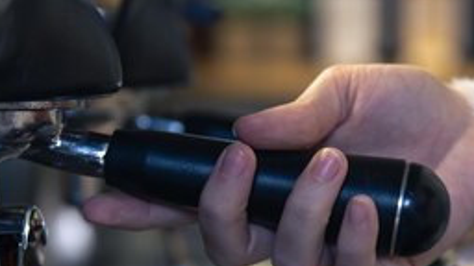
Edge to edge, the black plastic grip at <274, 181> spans 1.0 in.
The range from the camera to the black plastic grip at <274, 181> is 26.5 in.
